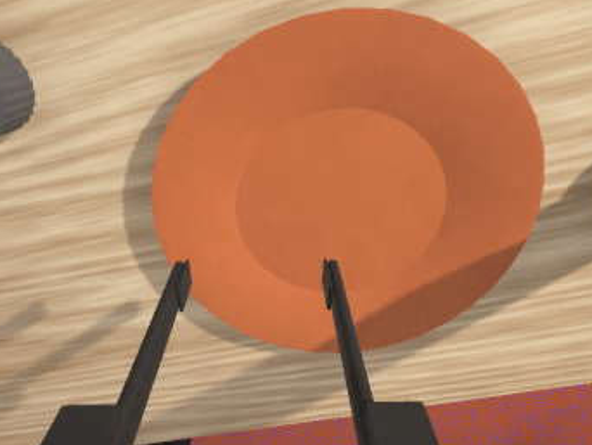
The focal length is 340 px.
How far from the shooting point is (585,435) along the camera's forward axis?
1.654 meters

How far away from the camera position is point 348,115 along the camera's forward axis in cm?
19.9

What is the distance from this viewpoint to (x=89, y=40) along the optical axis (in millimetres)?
175

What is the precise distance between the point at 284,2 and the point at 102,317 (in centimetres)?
27.4

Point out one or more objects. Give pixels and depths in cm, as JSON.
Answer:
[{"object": "plate", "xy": [348, 177], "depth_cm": 22.0}]

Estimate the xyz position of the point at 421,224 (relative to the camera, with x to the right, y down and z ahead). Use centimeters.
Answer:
(8.6, 0.0, 24.1)

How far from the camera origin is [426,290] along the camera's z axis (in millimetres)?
263

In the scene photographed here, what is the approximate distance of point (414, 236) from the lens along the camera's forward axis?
246 mm

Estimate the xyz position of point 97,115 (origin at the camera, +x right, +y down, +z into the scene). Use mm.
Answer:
(-122, -66, 197)

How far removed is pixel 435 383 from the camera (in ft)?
1.107

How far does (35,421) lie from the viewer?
14.11 inches

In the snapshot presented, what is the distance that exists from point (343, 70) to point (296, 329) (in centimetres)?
19.5

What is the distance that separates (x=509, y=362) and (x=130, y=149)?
0.355 m

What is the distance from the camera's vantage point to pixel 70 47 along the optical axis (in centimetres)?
17.6
